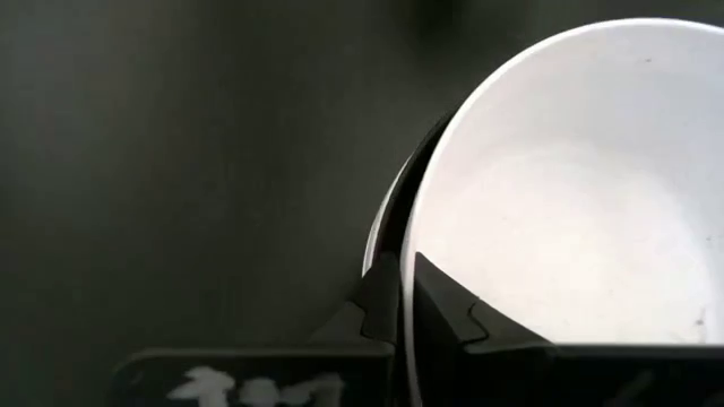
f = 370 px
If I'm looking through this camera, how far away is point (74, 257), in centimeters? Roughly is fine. approx. 22cm
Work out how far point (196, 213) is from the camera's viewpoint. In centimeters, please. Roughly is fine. approx. 23cm
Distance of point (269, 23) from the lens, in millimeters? approx. 268mm
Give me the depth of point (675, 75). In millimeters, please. approx. 124mm
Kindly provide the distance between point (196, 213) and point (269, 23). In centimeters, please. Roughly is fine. approx. 15cm
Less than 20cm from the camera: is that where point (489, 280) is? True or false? true
